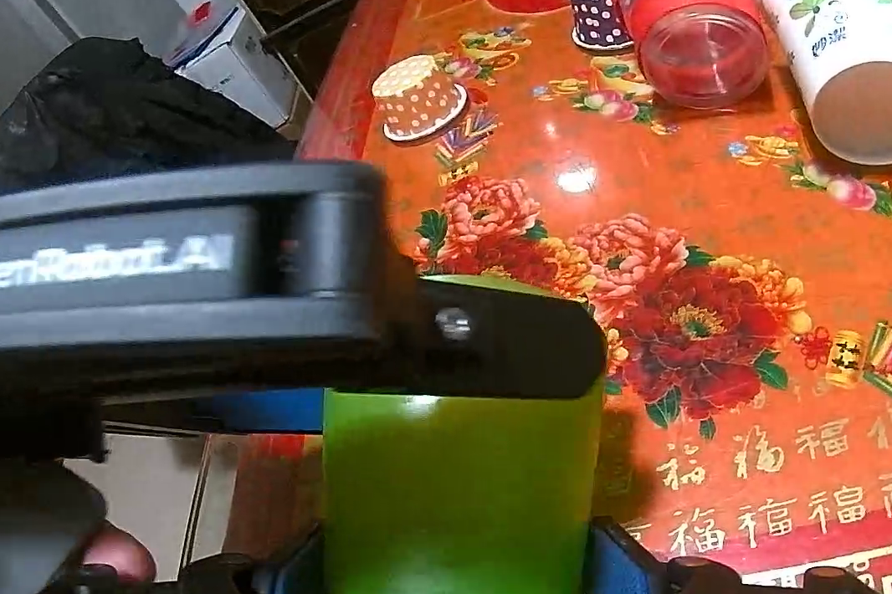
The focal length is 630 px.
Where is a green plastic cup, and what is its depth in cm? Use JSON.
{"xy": [455, 518], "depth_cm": 11.0}
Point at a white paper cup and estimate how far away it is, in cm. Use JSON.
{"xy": [836, 0], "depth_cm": 15.3}
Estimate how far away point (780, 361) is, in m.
0.168
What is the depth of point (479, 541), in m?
0.110
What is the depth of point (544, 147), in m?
0.261
